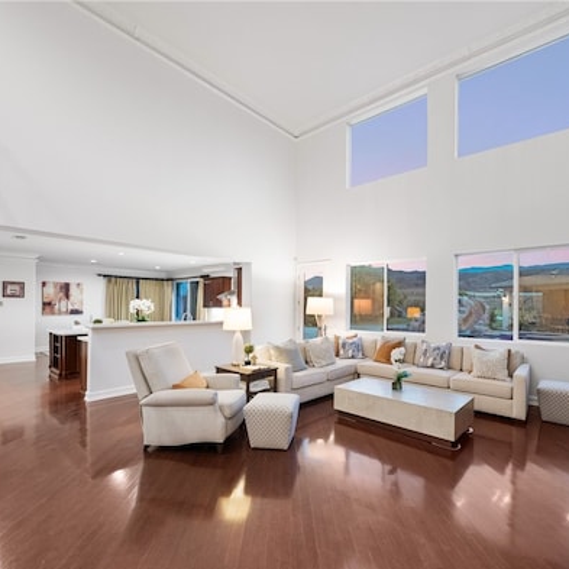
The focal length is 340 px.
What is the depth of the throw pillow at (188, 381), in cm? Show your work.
Edge pixels: (172, 386), (208, 386)
Real size: about 36.0 cm
Apparent size = 208 - 172 = 36 px
Distance from the camera = focal length * real size / apparent size = 340 * 36.0 / 36 = 340.0 cm
